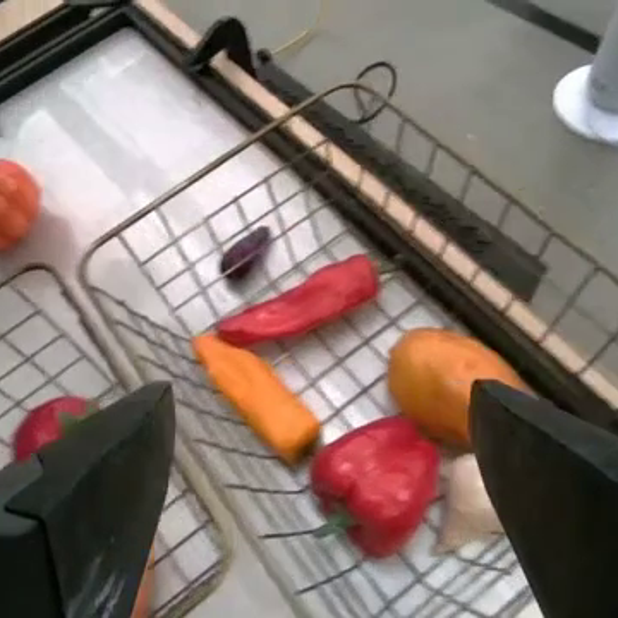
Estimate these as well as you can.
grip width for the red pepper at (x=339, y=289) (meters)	0.033
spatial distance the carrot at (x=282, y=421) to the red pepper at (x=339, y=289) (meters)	0.103
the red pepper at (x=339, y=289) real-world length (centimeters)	11.6
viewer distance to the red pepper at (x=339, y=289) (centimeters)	40.2
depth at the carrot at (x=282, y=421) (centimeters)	36.7
